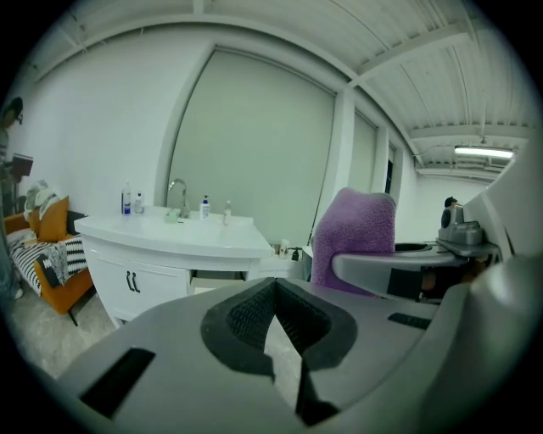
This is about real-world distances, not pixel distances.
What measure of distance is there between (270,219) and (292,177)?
0.487 m

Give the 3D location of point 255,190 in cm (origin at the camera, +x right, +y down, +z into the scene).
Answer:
(-16.1, -23.7, 116.5)

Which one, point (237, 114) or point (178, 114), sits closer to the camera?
point (178, 114)

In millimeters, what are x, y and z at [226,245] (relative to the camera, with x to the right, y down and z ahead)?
(-190, 120, 492)

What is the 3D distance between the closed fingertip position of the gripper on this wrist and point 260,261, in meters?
0.509

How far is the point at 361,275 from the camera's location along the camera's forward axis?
89 millimetres

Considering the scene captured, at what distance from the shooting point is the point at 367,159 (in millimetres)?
1602

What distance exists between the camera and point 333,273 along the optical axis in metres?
0.110

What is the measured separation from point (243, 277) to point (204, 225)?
0.417 meters

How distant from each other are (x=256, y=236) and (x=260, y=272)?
0.605 metres

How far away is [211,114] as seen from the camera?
34.52 inches

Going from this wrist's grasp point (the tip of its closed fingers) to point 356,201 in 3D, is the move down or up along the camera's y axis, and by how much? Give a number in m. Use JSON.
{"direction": "up", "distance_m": 0.068}

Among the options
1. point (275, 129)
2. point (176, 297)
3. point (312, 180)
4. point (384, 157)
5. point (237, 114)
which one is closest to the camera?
point (176, 297)

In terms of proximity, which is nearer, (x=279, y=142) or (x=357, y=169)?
(x=279, y=142)

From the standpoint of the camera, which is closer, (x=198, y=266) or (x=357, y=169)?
(x=198, y=266)

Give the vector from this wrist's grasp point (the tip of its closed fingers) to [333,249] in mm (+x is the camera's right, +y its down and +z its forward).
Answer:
(49, -21, 3)

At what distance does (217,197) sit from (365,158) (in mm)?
2048

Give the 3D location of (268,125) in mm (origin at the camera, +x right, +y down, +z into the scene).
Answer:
(-44, -862, 1065)

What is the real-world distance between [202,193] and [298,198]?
934 millimetres

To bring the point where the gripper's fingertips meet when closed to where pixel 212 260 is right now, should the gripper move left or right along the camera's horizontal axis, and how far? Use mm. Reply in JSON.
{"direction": "left", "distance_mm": 270}

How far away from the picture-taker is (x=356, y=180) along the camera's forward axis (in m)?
1.579

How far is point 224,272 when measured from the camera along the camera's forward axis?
582 mm

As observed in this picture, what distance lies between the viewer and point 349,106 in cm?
114.4

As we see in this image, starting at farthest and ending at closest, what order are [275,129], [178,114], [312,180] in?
1. [312,180]
2. [275,129]
3. [178,114]

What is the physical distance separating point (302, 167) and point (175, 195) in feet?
4.058

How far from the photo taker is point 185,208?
0.748 m

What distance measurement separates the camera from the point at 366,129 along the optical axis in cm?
149.6
